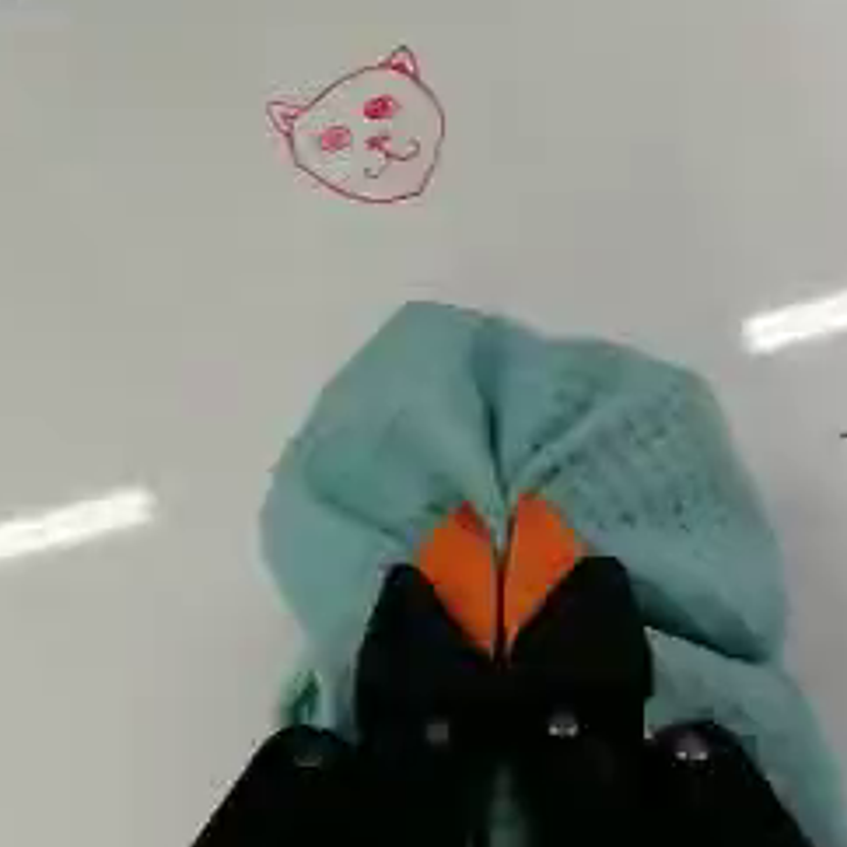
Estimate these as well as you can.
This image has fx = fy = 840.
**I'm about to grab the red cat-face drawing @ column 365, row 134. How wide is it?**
3 inches, roughly.

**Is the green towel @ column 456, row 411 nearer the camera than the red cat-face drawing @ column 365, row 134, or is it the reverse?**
the green towel

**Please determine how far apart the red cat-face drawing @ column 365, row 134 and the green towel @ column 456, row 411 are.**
Just about 10 inches.

